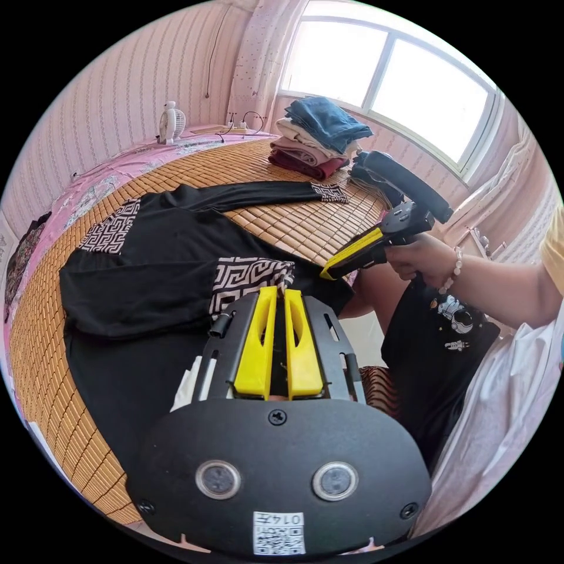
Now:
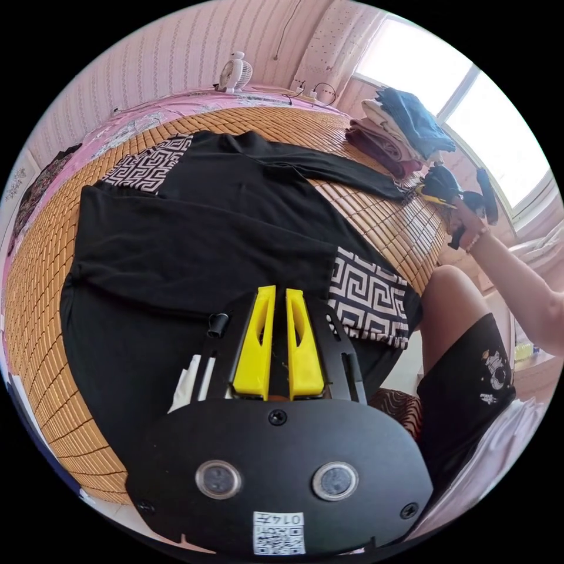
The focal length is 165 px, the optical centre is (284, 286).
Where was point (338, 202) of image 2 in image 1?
[254, 222]
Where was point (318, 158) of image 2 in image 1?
[238, 190]
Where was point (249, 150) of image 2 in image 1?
[182, 202]
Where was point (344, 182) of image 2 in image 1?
[260, 203]
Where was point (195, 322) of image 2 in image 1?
[156, 333]
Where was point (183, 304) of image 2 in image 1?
[147, 322]
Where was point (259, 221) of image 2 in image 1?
[190, 257]
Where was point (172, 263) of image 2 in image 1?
[137, 298]
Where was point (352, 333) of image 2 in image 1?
hidden
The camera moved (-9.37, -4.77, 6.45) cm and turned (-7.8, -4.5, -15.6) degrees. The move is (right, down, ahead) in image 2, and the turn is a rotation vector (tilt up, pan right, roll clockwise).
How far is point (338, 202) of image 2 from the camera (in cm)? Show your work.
Match in image 1: (254, 222)
Lens distortion: too large to triangulate
Depth by eye ≈ 27.2 cm
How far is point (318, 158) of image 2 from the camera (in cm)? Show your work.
Match in image 1: (238, 190)
Lens distortion: too large to triangulate
Depth by eye ≈ 31.0 cm
